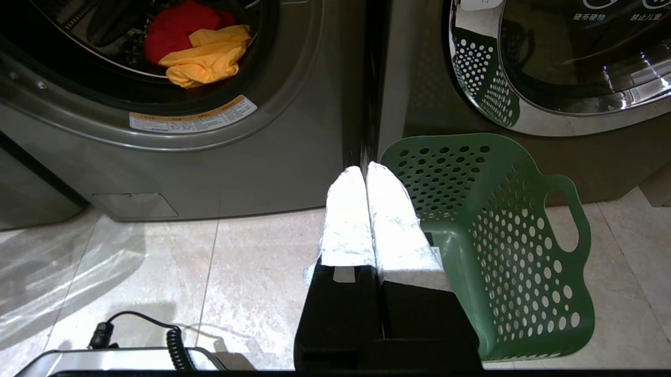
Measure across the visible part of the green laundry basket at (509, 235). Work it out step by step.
Real size ≈ 38.0 cm
Opposite edges: (458, 135), (569, 353)
Size in pixels = √((569 - 458)² + (353 - 135)²) = 245 px
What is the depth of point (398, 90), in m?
0.583
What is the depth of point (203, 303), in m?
0.780
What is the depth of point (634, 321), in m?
0.728
